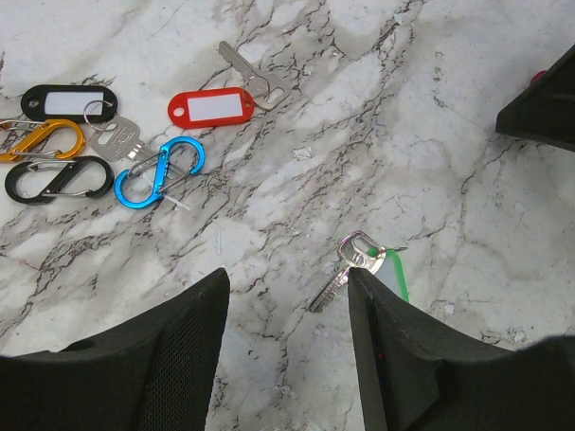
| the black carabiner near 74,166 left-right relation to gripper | Left |
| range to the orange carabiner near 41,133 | 19 cm |
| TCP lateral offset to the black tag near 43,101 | 13 cm to the left |
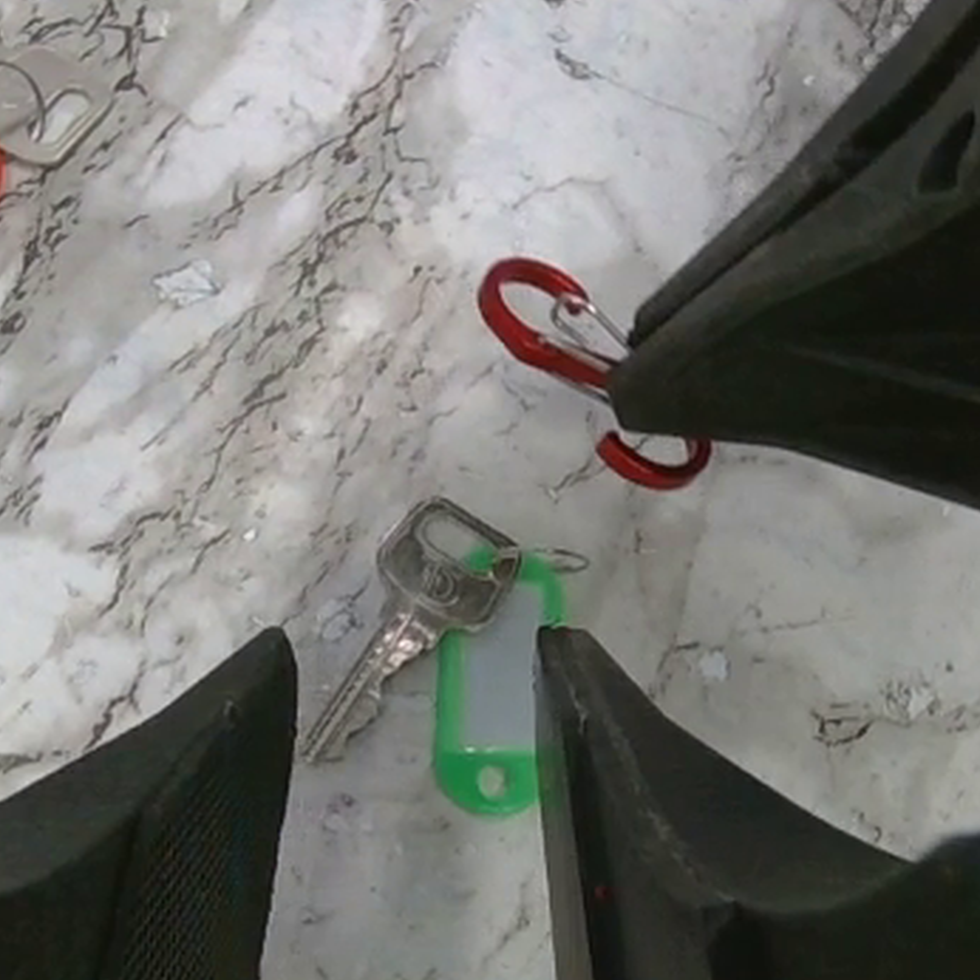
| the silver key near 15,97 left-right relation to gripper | Left |
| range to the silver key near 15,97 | 20 cm |
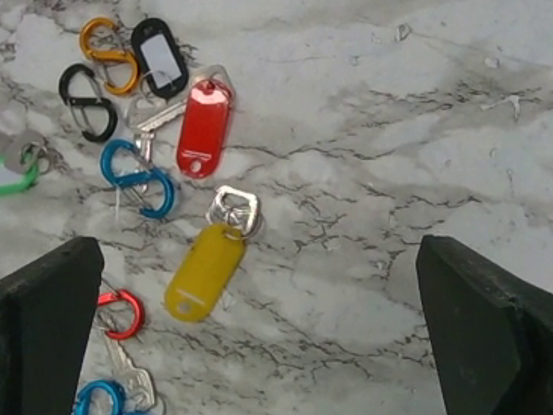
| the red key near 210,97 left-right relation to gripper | Left |
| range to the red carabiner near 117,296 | 28 cm |
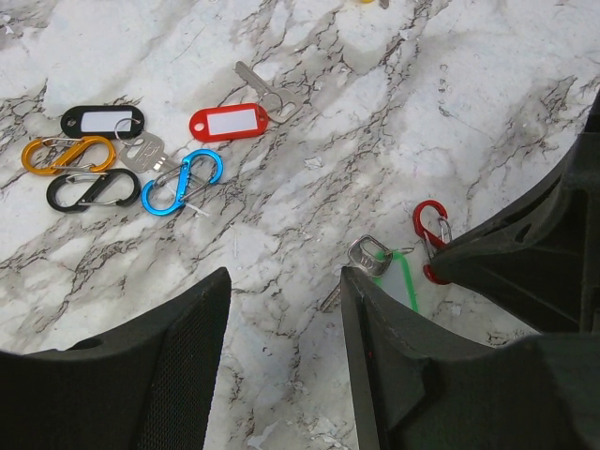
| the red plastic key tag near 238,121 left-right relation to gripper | Left |
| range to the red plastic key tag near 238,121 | 23 cm |
